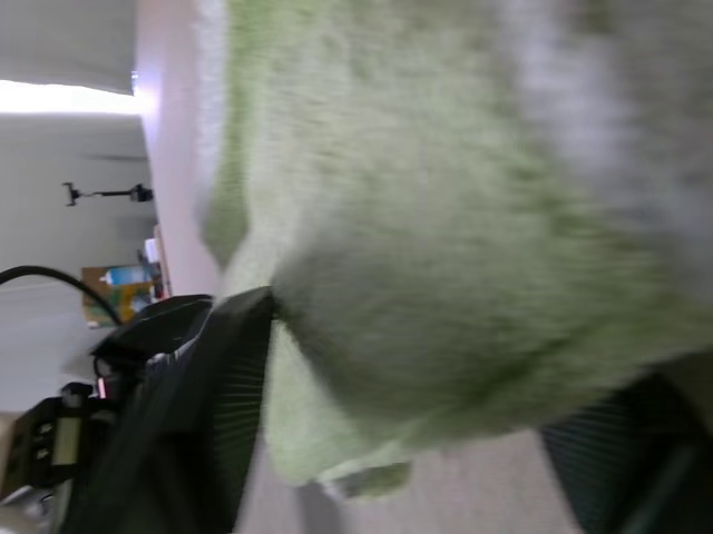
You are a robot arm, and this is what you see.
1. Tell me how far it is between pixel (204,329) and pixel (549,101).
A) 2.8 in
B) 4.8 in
A)
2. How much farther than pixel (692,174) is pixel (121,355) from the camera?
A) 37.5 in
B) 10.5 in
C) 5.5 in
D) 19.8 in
C)
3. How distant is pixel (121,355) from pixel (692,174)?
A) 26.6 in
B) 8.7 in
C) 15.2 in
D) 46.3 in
B)
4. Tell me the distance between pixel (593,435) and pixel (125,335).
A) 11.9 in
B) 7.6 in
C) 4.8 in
B)
